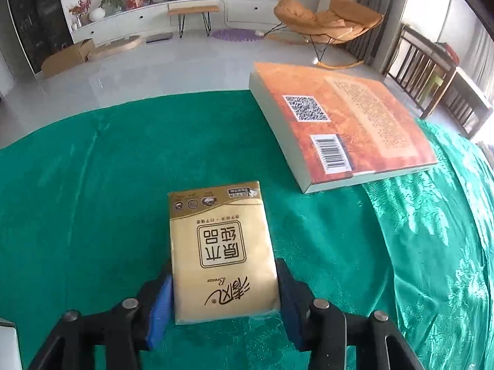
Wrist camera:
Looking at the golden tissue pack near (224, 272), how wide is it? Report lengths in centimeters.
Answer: 4.8 centimeters wide.
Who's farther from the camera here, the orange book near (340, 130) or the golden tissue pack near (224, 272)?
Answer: That's the orange book.
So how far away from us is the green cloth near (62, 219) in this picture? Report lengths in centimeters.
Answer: Around 12.1 centimeters.
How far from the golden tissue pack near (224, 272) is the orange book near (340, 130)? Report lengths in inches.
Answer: Roughly 5.2 inches in a straight line.
